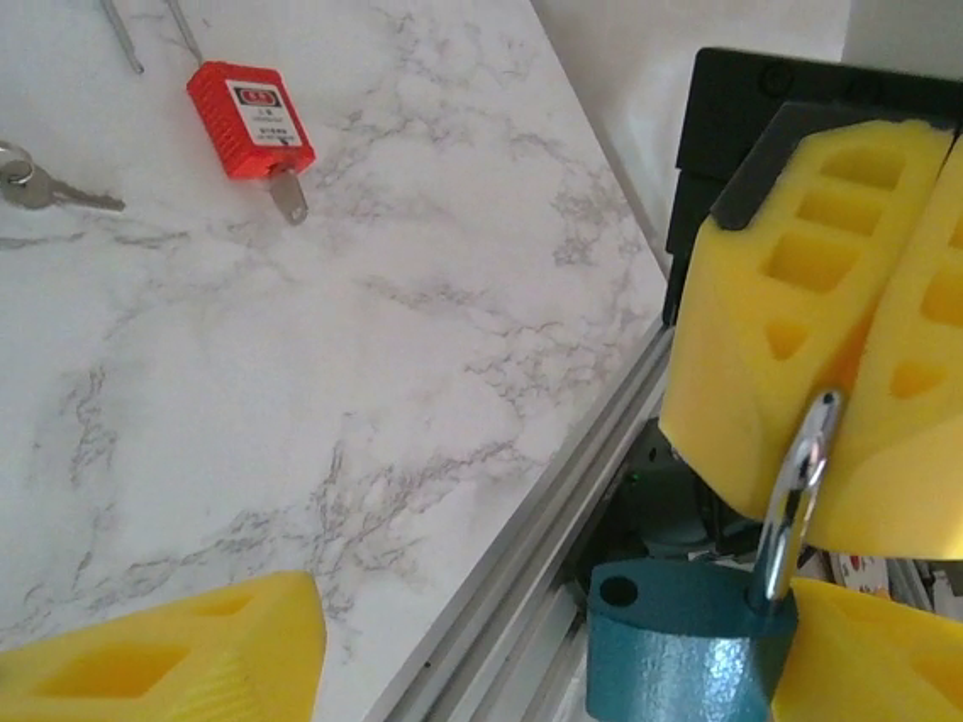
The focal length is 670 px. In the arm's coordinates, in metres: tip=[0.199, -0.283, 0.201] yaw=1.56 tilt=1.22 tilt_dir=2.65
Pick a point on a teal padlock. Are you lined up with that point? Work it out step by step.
Teal padlock: at (684, 656)
Where the gripper would land, going straight down: (543, 610)
Offset right in the picture ≈ -0.003 m
Offset up in the picture ≈ -0.008 m
Picture right, in the arm's axes = (cos(yaw), sin(yaw)) = (cos(1.56), sin(1.56)) = (0.011, 1.000)
Picture up, in the arm's axes = (-sin(yaw), cos(yaw)) = (-1.000, 0.011)
Move = offset right · picture right + offset up · picture up = -0.003 · (0.011, 1.000) + (-0.008) · (-1.000, 0.011) = (0.008, -0.003) m
New position = tip + move = (0.199, -0.283) + (0.008, -0.003) = (0.207, -0.286) m
Length of the move = √(0.008² + (-0.003)²) = 0.009 m
Lined up (within 0.02 m)? 0.009 < 0.02, so yes
